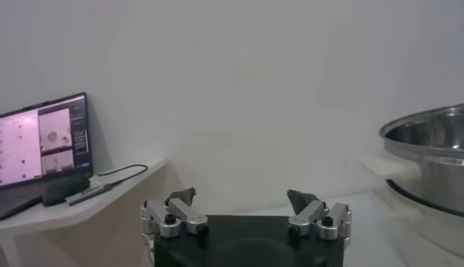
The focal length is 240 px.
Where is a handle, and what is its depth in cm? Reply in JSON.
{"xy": [388, 166], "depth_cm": 31.4}
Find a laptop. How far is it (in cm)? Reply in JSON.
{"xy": [46, 155], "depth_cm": 75.9}
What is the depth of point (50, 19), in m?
0.77
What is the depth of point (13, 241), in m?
0.89
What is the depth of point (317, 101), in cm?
63.5
